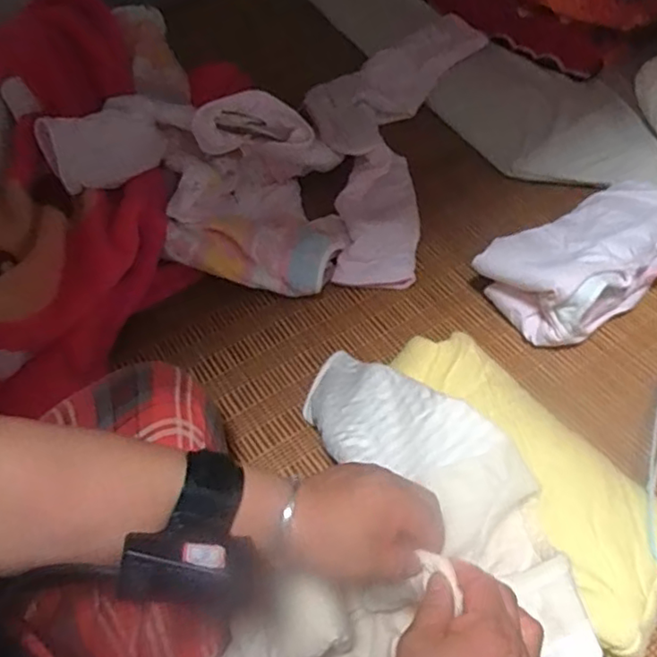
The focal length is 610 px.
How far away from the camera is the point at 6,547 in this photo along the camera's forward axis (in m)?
0.317

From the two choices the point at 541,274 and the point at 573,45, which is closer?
the point at 541,274

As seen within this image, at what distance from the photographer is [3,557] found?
0.318 meters

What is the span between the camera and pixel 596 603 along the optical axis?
0.454 meters

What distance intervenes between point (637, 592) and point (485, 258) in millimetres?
363

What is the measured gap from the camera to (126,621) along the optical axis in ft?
1.473

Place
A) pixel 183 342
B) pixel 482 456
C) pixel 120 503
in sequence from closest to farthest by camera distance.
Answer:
1. pixel 120 503
2. pixel 482 456
3. pixel 183 342

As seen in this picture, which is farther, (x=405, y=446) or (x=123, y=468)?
(x=405, y=446)

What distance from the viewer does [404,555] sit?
1.266 feet

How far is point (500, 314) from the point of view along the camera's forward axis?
726 mm

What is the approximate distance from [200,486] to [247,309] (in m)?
0.398

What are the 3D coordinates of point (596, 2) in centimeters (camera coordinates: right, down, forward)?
(38.9, -47.4, 87.5)

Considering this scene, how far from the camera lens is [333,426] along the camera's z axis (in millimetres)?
555

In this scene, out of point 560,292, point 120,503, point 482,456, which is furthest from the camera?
point 560,292

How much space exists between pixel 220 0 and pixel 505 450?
42.79 inches

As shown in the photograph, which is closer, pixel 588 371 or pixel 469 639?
pixel 469 639

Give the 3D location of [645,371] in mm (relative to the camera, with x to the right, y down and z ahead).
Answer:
(350, 48, 672)

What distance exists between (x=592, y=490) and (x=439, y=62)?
75.0cm

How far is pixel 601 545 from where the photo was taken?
468 mm

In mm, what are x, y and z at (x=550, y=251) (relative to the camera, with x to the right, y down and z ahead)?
(248, -86, 676)

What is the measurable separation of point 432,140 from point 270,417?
51.1 cm

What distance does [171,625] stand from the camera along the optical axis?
0.465 metres

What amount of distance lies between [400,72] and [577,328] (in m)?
0.542
